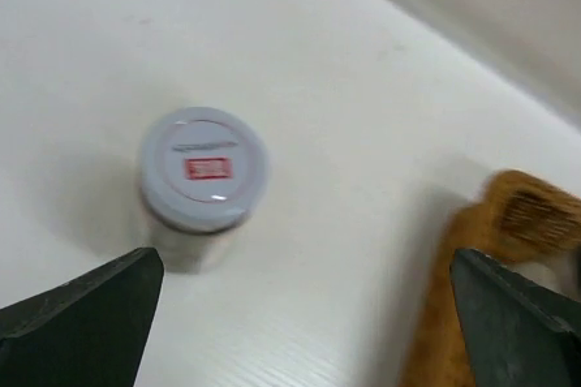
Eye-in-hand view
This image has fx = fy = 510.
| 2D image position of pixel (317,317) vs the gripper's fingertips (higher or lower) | lower |
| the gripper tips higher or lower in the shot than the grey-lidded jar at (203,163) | lower |
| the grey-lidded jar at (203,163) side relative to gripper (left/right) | left |
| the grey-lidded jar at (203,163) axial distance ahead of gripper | 8.6 cm |
